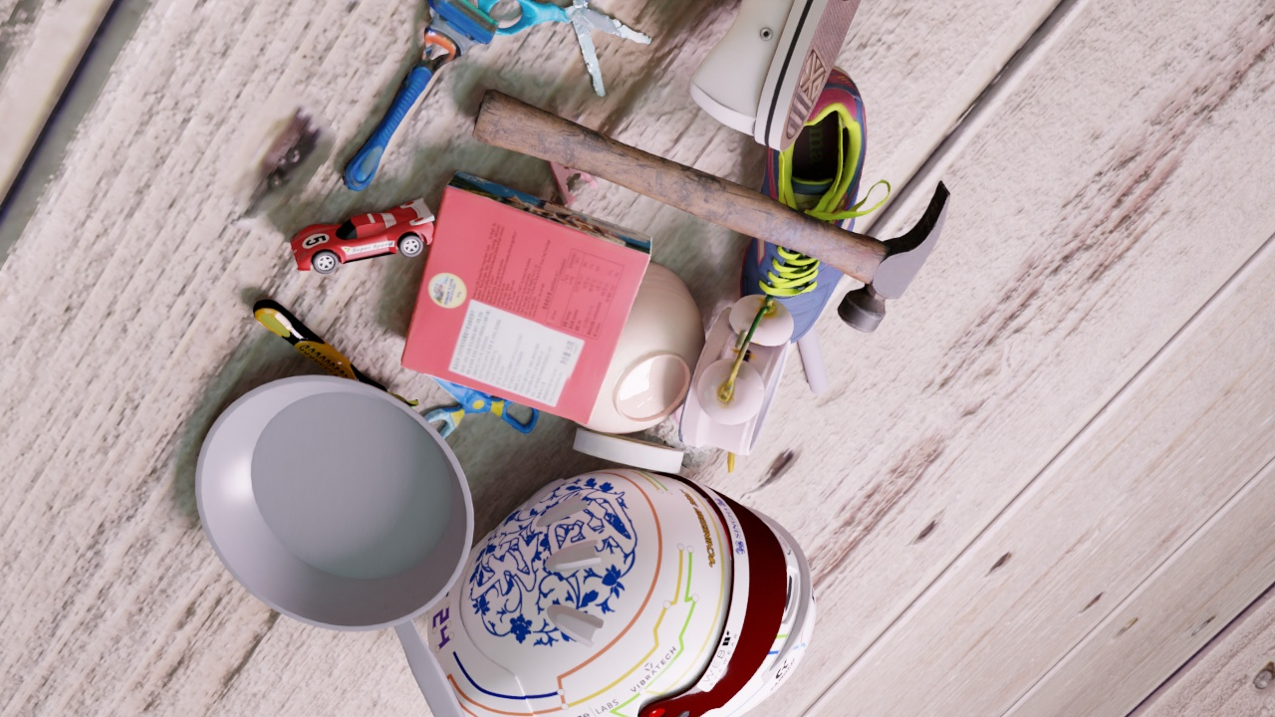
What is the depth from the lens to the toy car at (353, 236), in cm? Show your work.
Edges: (293, 255), (434, 221)
Real size parallel to the image plane ≈ 9.5 cm
Size in pixels = √((434 − 293)² + (255 − 221)²) = 145 px
Focal length ≈ 910 px
Depth = focal length × real size ÷ size in pixels = 910 × 9.5 ÷ 145 = 59.6 cm
